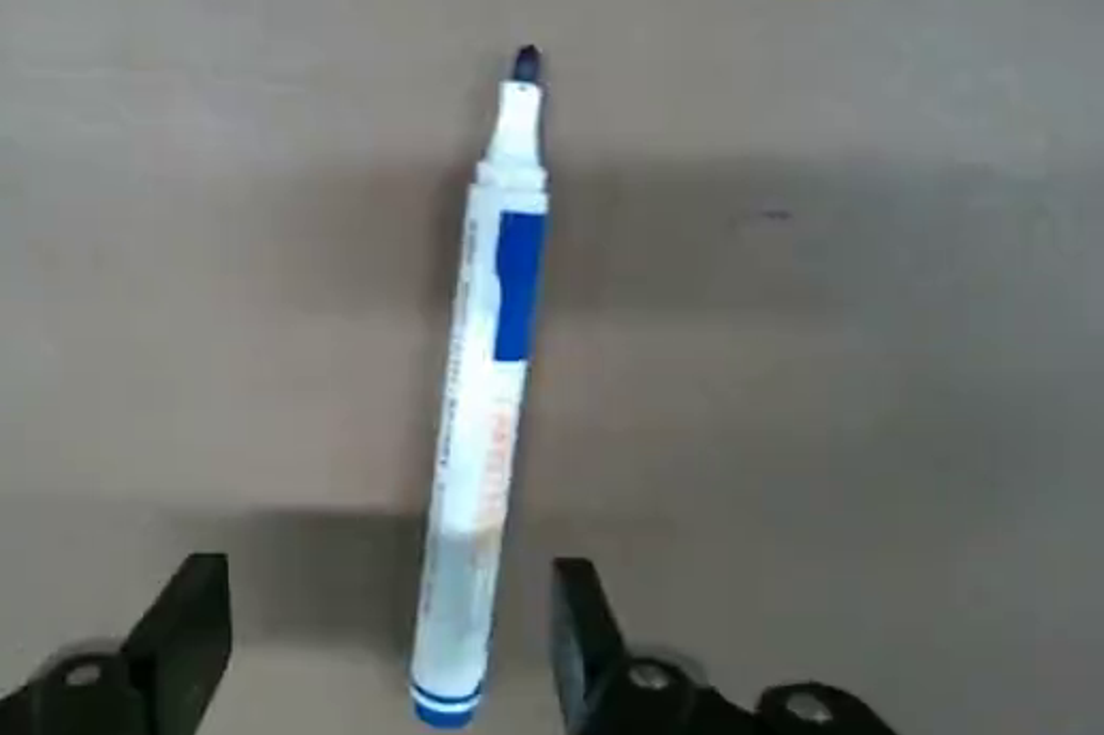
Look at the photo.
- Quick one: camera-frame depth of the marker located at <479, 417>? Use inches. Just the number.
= 6.3
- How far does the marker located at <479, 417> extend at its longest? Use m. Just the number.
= 0.138
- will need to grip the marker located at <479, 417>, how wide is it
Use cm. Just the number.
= 1.6
